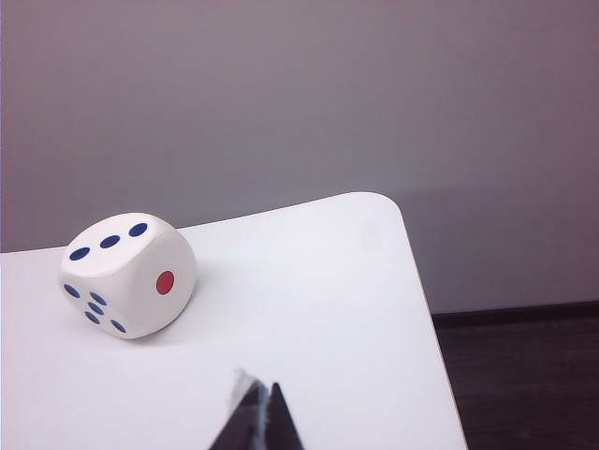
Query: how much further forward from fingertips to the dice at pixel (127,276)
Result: 19.5 centimeters
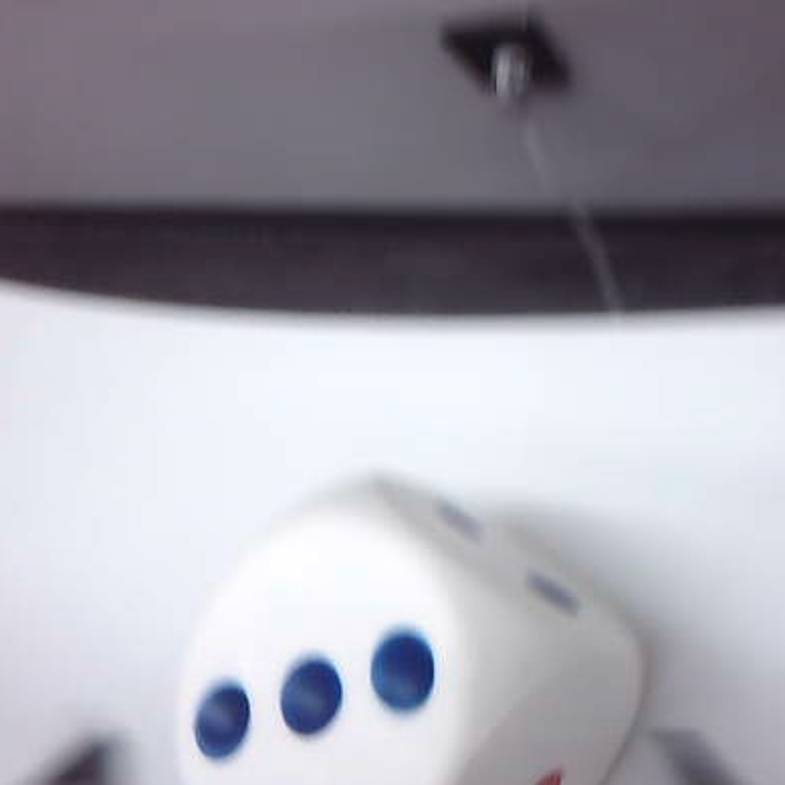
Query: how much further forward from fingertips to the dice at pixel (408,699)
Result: 6.4 centimeters
